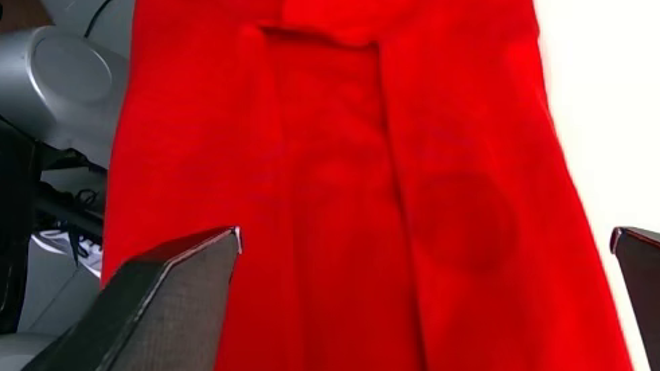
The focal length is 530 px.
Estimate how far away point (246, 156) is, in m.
0.20
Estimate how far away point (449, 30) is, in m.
0.24
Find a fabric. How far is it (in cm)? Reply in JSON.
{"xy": [336, 100], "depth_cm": 22.2}
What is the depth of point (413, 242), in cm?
18.6
